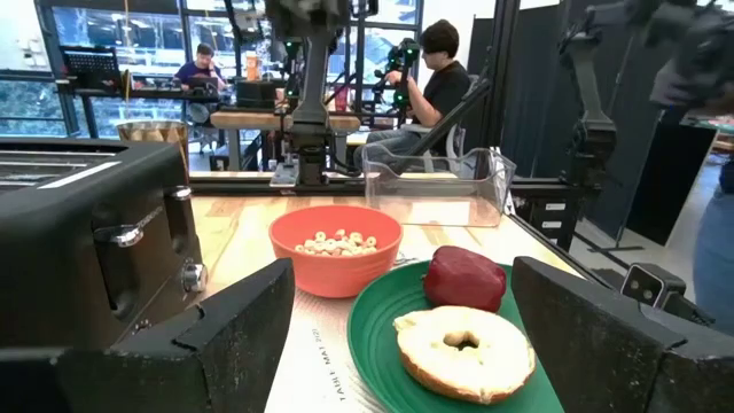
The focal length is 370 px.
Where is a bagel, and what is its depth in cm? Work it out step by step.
Position in the image: (477, 374)
Edges: (397, 340), (534, 367)
Size in the image = √((534 − 397)² + (367 − 340)²) = 140 px
True size ≈ 10.5 cm
Depth = focal length × true size / size in the image = 370 × 10.5 / 140 = 27.8 cm
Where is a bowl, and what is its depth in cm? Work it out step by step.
Position in the image: (333, 277)
Edges: (274, 251), (397, 251)
Size in the image = 397 − 274 = 123 px
True size ≈ 12.5 cm
Depth = focal length × true size / size in the image = 370 × 12.5 / 123 = 37.6 cm
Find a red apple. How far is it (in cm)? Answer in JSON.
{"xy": [465, 281], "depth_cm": 35.1}
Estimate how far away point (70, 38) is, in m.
3.232
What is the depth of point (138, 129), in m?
0.483
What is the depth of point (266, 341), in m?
0.084
